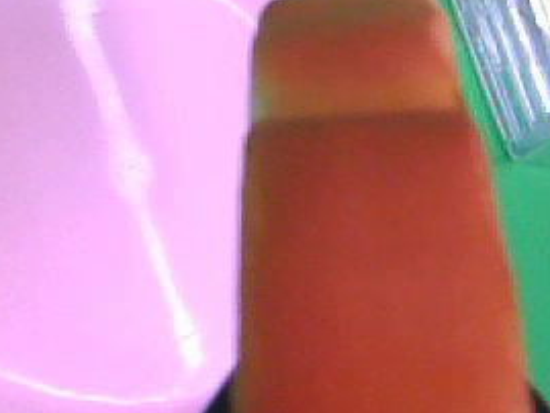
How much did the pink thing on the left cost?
Can't tell from the photo

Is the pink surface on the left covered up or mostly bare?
The part in view is mostly bare, with just some pale, shiny streaks across it.

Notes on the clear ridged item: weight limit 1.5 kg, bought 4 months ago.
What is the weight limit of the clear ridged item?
1.5 kg

Need the camera-distance difference: the point at column 3, row 195 minus the point at column 272, row 156. Answer in inches. No need to be exact.
10

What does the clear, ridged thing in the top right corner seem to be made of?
Clear plastic or glass

